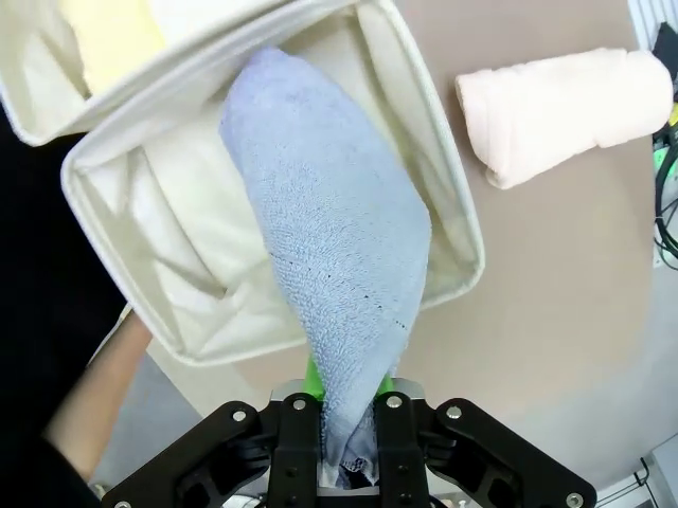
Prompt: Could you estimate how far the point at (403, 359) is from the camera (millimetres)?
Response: 475

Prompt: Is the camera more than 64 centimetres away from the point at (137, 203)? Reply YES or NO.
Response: NO

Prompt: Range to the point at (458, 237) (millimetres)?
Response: 267

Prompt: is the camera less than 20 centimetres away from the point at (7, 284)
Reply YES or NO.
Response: NO

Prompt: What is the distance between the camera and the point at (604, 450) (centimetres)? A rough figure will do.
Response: 218

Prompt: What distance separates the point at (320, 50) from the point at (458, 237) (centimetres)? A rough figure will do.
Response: 20

